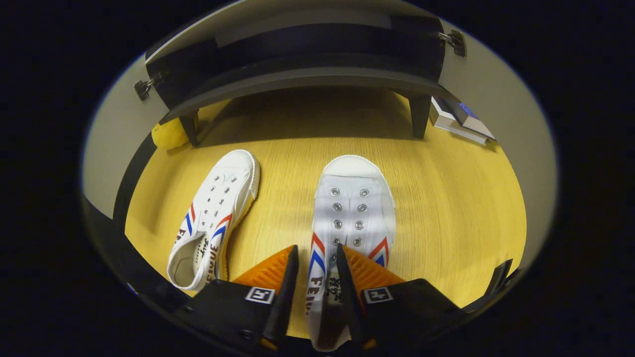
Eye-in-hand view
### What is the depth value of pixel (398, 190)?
Maybe 19.4 centimeters.

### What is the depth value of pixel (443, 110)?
Maybe 23.9 centimeters.

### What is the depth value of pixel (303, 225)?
Maybe 18.0 centimeters.

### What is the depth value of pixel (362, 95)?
Maybe 32.0 centimeters.

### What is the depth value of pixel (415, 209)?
Maybe 17.7 centimeters.

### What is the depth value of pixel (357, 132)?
Maybe 25.3 centimeters.

